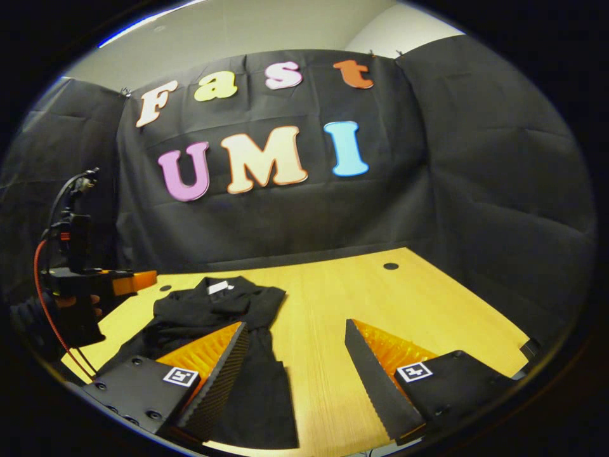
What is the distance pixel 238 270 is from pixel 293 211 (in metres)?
0.42

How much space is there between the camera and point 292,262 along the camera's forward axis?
0.98m

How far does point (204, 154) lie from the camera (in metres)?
0.84

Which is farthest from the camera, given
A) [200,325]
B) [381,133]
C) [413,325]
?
[381,133]

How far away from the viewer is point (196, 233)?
35.91 inches

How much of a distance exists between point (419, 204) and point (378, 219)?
0.25 metres

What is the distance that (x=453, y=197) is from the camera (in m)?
0.81

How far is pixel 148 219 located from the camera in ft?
2.83

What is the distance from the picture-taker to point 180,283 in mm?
669

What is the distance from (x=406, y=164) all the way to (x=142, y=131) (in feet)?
4.56

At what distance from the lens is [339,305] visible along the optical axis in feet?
1.51

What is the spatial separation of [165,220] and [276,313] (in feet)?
2.66

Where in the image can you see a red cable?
(44, 298)

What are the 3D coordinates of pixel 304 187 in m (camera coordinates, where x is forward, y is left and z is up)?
(0.906, -0.004, 0.206)

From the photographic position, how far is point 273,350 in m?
0.33

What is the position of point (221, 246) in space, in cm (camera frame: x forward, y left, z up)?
(93.7, 39.6, -9.1)

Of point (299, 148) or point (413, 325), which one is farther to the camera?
point (299, 148)

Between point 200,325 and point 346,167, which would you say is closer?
point 200,325
